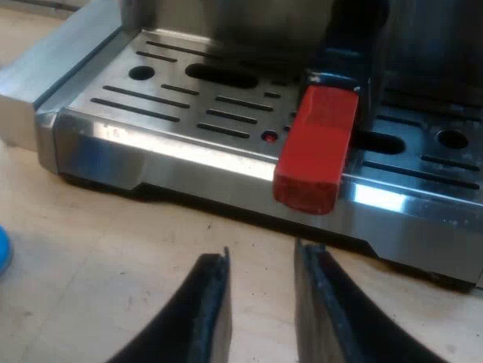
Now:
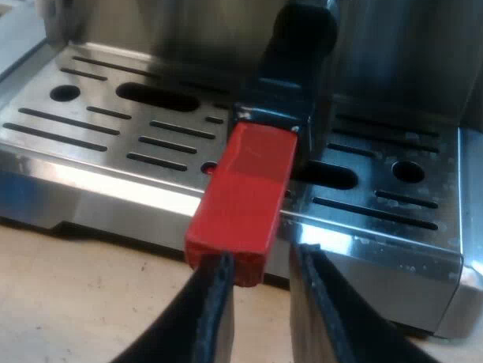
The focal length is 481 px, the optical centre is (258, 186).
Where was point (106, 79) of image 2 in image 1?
[176, 61]
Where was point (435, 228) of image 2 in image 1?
[477, 187]
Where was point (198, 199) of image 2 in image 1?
[260, 161]
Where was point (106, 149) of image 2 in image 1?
[178, 119]
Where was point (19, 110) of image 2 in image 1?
[103, 87]
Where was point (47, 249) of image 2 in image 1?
[127, 209]
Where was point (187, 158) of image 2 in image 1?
[249, 127]
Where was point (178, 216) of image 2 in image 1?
[243, 177]
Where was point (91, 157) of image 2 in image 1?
[167, 127]
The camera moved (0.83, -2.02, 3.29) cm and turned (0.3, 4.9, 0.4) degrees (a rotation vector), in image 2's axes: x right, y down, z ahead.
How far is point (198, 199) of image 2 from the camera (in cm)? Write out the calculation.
In image 1: (260, 161)
Lens distortion: small
Without the rotation = (260, 161) rotated by (-0.3, -4.9, -0.4) degrees = (219, 164)
Disparity in y = 164 - 199 = -35 px
Pixels from centre = 164 - 186 = -22 px
Depth = (focal length * move down - pixels from centre * move ahead) / disparity = (481 * (-2.02) - (-22) * 3.29) / (-35) = (-971.62 - (-72.38)) / (-35) = -899.24 / (-35) = 25.7 cm
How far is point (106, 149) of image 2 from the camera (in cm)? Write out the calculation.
In image 1: (178, 119)
Lens distortion: small
Without the rotation = (178, 119) rotated by (-0.3, -4.9, -0.4) degrees = (135, 121)
Disparity in x = 135 - 106 = 29 px
Pixels from centre = 135 - 258 = -123 px
Depth = (focal length * move right - pixels from centre * move ahead) / disparity = (481 * 0.83 - (-123) * 3.29) / 29 = (399.23 - (-404.67)) / 29 = 803.9 / 29 = 27.7 cm
